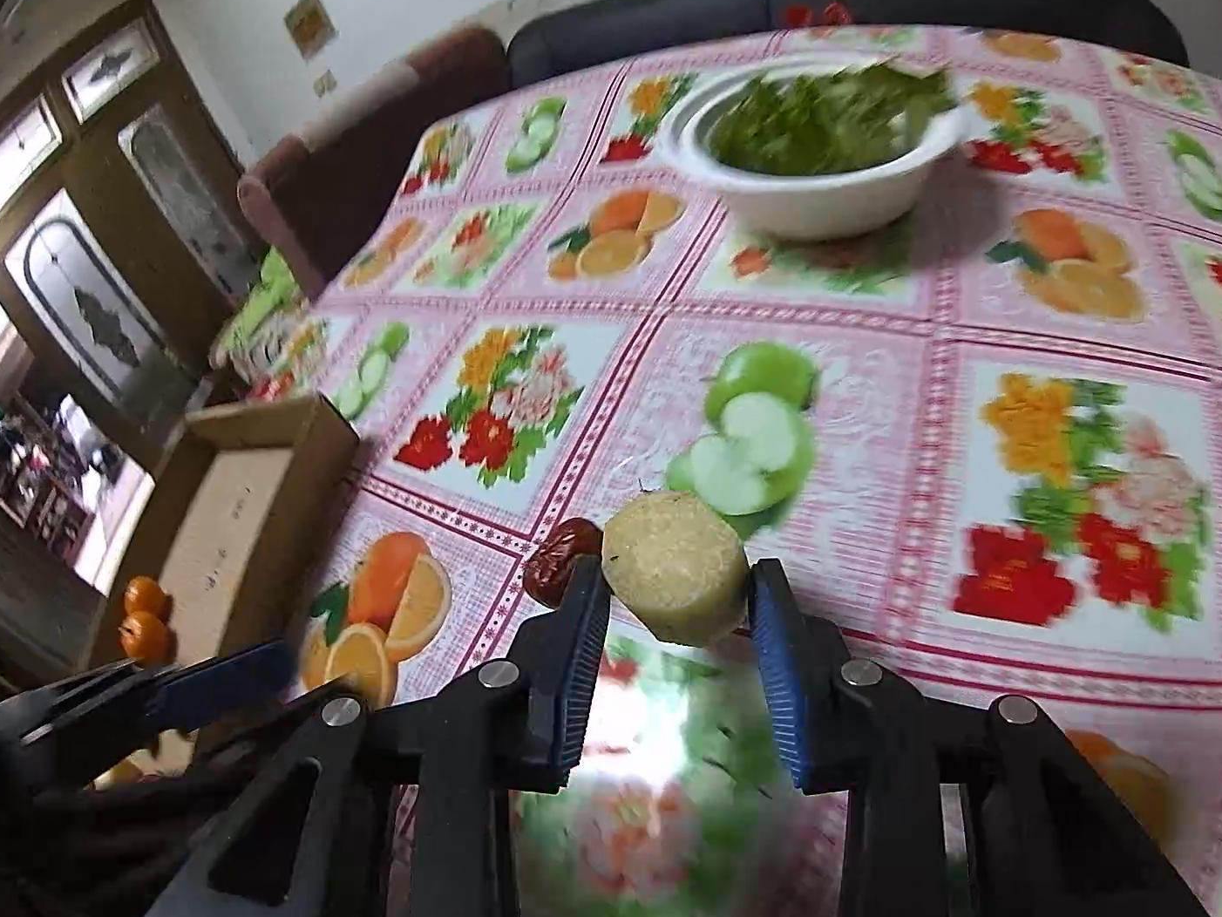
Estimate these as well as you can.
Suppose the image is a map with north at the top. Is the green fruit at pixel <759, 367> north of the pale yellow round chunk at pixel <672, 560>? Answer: yes
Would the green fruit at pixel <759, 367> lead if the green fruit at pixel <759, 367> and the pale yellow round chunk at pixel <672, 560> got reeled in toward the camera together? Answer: no
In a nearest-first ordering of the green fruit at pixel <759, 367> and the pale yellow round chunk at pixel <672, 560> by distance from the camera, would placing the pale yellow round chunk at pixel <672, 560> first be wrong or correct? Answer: correct
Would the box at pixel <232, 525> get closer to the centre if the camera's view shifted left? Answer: yes
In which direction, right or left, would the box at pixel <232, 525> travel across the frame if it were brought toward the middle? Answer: right
